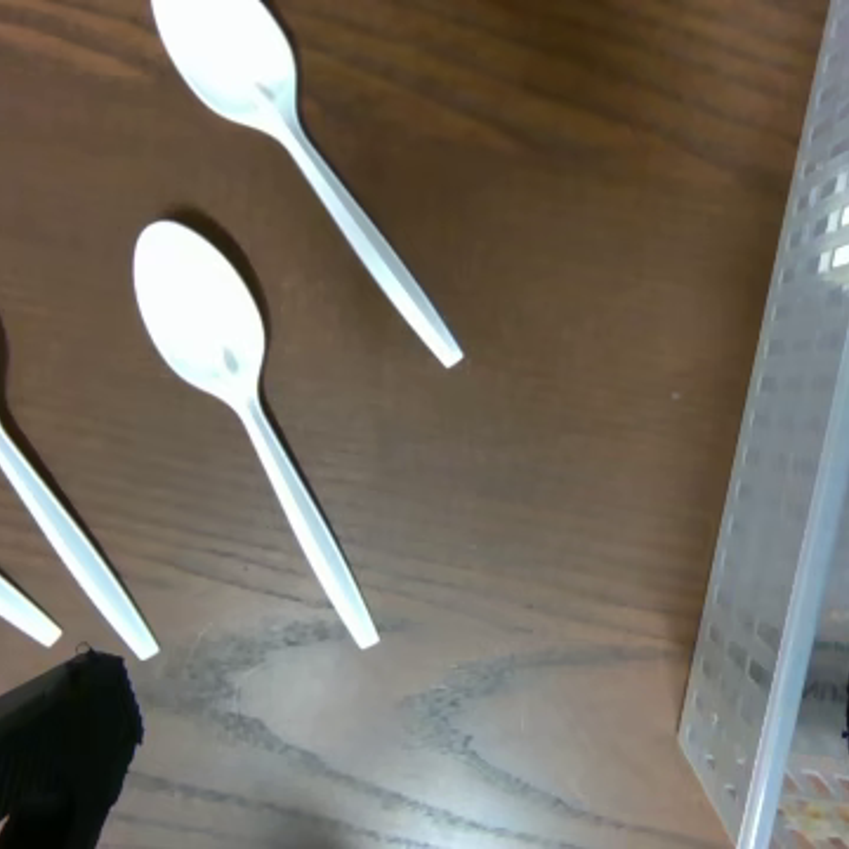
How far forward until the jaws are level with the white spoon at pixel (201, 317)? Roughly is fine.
19 cm
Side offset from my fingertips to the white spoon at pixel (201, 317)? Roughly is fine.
Left by 10 cm
